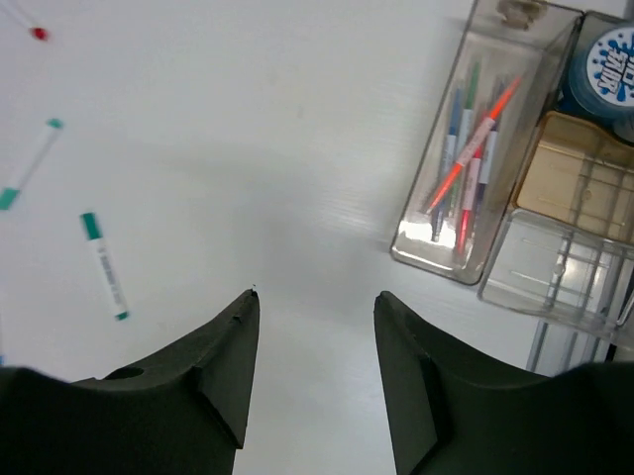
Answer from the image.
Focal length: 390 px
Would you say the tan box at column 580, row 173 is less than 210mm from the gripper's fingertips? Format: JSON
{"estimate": false}
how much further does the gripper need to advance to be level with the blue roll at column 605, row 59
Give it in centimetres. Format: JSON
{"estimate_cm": 20.3}
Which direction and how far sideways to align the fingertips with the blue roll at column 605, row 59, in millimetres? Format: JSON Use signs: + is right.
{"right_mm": 211}
